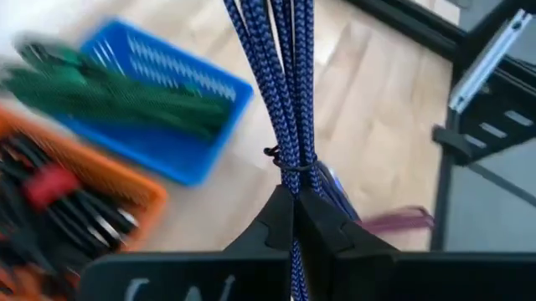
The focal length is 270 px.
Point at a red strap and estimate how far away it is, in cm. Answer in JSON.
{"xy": [53, 183], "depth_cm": 19.4}
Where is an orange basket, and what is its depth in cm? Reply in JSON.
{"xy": [101, 172], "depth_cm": 20.7}
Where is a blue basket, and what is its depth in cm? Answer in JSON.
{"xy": [176, 154], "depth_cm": 27.3}
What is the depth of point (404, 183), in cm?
33.4
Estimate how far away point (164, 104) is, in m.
0.252
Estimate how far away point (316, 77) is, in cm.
37.2
